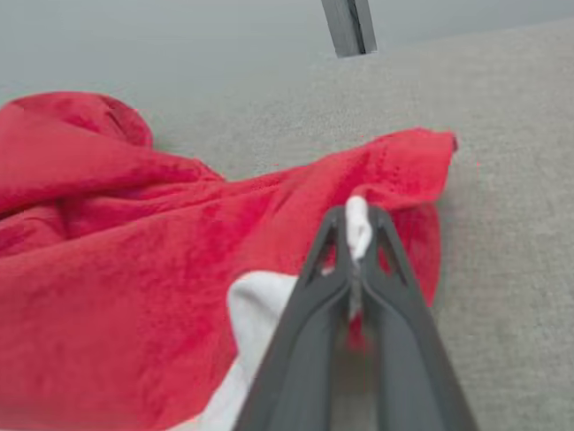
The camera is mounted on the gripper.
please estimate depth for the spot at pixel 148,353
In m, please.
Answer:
0.144 m
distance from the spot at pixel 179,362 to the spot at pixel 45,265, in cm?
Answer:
5.2 cm
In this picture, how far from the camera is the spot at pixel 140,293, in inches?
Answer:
5.9 in
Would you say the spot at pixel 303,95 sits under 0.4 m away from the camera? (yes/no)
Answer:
Yes
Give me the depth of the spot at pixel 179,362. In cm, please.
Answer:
14.2 cm
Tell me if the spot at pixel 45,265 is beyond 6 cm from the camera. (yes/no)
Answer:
Yes
